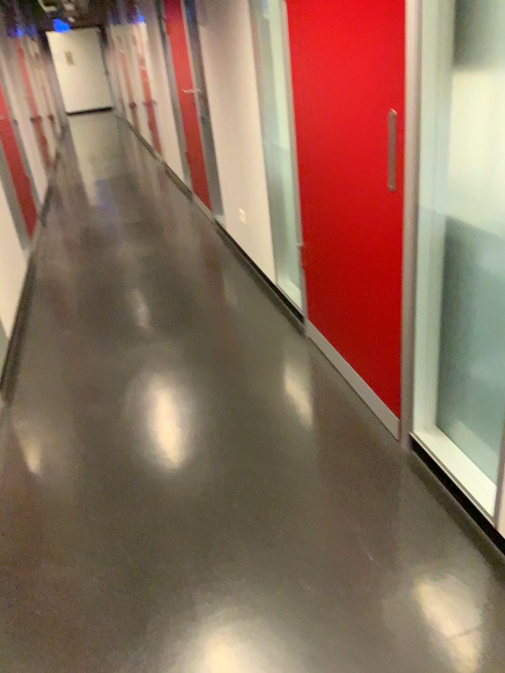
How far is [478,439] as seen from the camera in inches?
68.3

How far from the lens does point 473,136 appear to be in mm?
1470

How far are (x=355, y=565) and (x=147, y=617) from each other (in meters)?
0.60

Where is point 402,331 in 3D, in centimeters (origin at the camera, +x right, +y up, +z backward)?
(50, -1, -185)

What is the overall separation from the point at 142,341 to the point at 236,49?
1680 mm

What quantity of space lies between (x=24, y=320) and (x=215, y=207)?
2.15 metres

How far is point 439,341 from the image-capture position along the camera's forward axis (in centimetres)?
182

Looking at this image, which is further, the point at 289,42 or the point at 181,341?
the point at 181,341

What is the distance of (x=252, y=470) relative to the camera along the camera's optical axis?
2037mm

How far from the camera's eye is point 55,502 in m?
1.99

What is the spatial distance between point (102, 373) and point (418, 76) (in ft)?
6.48

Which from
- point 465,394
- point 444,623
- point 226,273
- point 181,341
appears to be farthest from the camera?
point 226,273

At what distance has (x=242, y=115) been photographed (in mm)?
3250

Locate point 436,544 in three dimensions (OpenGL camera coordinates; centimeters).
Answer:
(54, -63, -164)

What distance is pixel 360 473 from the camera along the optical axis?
195cm

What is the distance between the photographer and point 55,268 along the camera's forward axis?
426 cm

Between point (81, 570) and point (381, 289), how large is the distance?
1332mm

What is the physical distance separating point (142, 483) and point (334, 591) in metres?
0.80

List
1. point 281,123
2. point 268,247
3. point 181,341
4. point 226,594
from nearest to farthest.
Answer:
point 226,594, point 281,123, point 181,341, point 268,247

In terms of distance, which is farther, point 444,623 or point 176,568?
point 176,568

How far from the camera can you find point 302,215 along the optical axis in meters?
2.58

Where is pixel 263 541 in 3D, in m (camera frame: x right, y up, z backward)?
(0.04, -0.65, -1.73)

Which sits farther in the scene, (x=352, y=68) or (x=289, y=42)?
(x=289, y=42)
